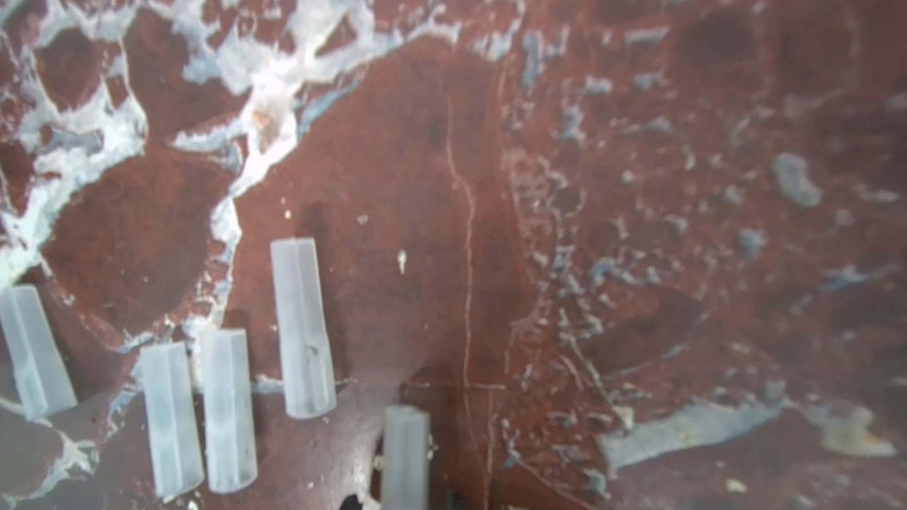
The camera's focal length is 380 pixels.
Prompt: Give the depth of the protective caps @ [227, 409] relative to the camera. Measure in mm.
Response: The depth is 102 millimetres.

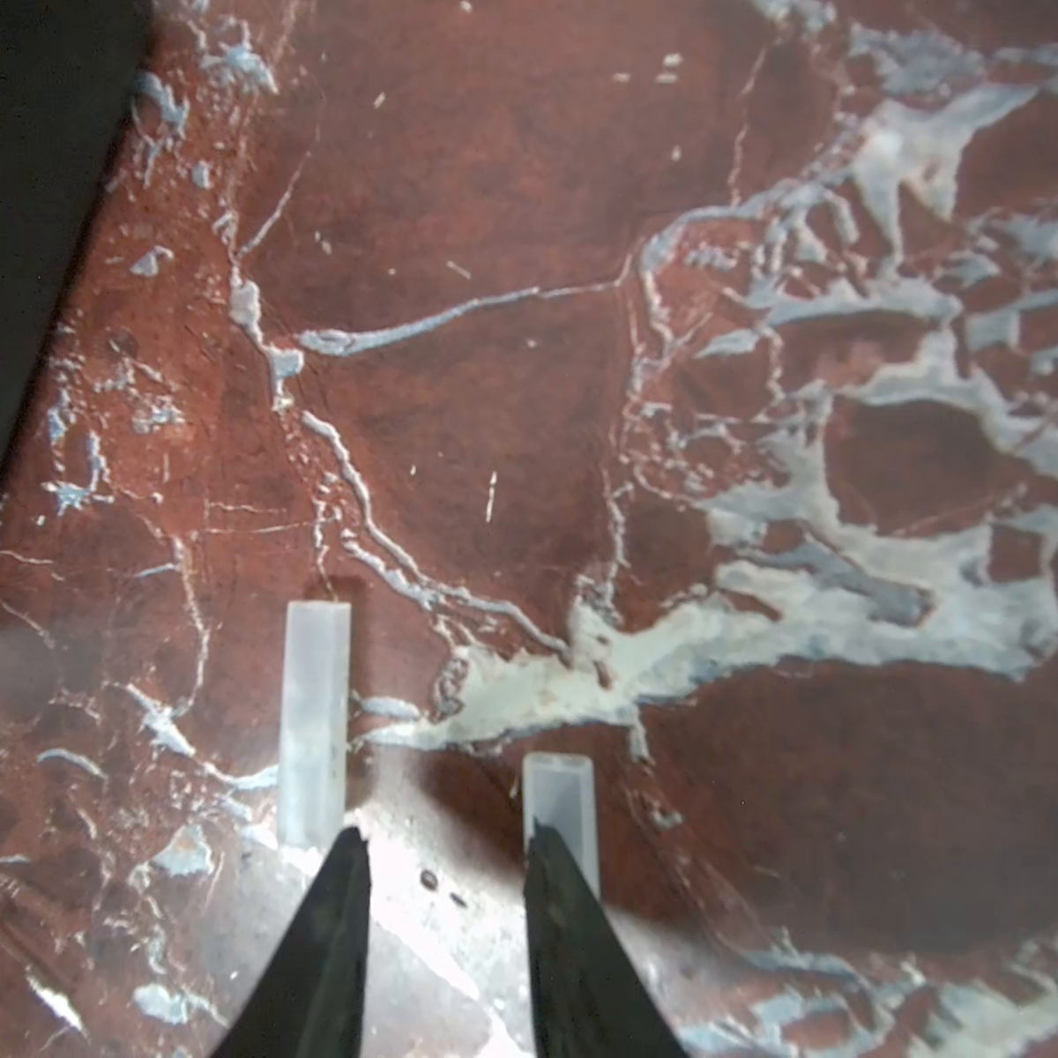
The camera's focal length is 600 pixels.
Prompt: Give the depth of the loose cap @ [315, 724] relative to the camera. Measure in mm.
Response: The depth is 108 millimetres.

